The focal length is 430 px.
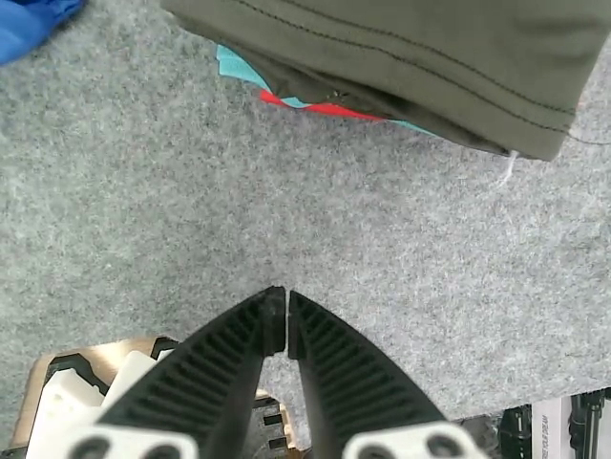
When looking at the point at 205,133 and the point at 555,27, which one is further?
the point at 205,133

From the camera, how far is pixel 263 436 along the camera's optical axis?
0.256 meters

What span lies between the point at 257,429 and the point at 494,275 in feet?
0.538

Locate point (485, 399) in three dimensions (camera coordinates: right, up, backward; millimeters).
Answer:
(106, -105, -268)

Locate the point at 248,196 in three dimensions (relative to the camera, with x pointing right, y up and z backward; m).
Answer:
(-0.033, 0.017, -0.216)

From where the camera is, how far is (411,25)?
141mm

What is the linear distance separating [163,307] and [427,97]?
0.166m

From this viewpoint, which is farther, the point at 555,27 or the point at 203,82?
the point at 203,82

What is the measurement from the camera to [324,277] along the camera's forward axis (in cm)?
23.3

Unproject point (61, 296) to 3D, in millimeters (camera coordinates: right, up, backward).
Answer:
(-128, -34, -219)

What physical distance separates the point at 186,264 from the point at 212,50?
0.343 feet

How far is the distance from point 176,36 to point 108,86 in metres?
0.038

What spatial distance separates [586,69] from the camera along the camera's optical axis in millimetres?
142

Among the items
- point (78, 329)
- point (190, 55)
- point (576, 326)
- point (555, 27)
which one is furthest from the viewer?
point (576, 326)

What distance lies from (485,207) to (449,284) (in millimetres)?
47

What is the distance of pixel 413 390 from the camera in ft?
0.296

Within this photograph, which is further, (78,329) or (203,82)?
(78,329)

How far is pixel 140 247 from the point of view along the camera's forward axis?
0.217m

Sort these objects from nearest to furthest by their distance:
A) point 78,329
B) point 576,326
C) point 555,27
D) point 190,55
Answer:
1. point 555,27
2. point 190,55
3. point 78,329
4. point 576,326

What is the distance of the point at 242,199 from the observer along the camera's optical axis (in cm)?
21.6

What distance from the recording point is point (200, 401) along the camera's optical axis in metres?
0.087

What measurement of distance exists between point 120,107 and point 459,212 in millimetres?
177

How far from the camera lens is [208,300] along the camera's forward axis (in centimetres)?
22.9
